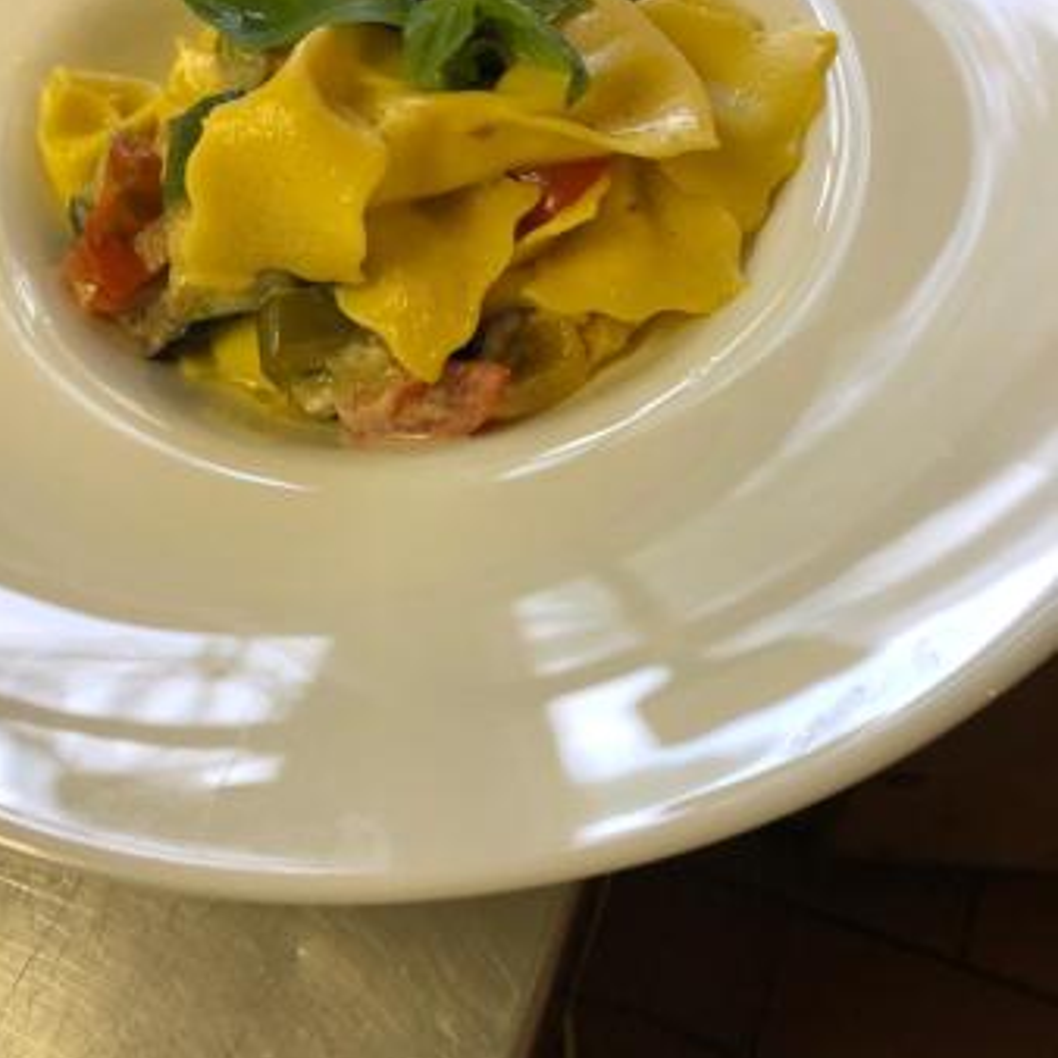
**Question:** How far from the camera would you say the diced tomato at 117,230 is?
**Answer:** Roughly 45.7 centimeters.

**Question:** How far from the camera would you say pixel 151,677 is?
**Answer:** Roughly 35.4 centimeters.

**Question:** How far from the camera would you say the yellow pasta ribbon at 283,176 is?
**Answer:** Roughly 42.4 centimeters.

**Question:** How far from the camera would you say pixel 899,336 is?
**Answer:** Roughly 38.3 centimeters.

